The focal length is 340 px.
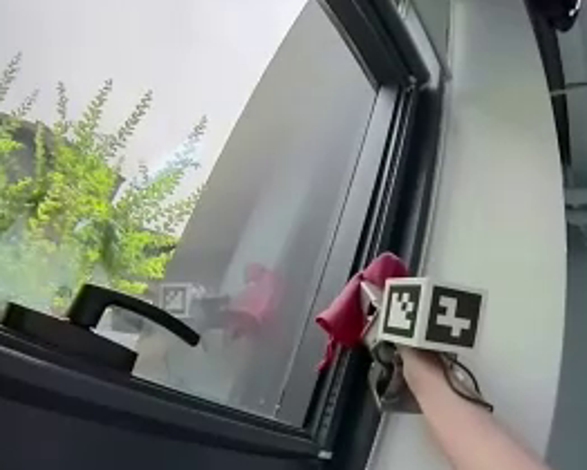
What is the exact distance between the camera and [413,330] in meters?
0.295

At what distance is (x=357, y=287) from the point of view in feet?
1.532

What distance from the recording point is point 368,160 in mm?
663

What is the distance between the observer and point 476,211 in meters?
0.561

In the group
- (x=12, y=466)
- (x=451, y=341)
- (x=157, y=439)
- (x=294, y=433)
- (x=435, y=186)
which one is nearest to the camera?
(x=12, y=466)

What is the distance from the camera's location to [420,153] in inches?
26.15

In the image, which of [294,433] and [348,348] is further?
[348,348]

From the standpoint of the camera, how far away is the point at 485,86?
0.724 m

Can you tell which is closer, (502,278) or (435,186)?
(502,278)

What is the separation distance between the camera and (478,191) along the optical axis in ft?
1.911

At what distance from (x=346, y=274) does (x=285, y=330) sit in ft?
0.434

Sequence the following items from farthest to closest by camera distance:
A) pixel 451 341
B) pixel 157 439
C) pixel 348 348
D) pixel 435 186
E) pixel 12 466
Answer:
pixel 435 186 > pixel 348 348 > pixel 451 341 > pixel 157 439 > pixel 12 466

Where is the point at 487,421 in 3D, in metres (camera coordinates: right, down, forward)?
(0.186, 0.162, 0.259)

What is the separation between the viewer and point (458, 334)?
287mm

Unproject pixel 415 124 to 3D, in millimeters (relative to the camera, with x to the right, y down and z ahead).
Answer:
(248, -235, 705)

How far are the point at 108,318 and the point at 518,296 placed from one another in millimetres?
518

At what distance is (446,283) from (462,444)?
0.492 feet

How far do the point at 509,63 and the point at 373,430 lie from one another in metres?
0.840

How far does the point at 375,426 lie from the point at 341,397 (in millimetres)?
65

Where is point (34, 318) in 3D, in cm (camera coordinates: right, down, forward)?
(-19.4, 5.2, 20.8)

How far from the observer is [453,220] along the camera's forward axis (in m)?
0.575

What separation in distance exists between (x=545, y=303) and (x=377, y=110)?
20.08 inches

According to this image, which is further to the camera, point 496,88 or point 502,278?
point 496,88
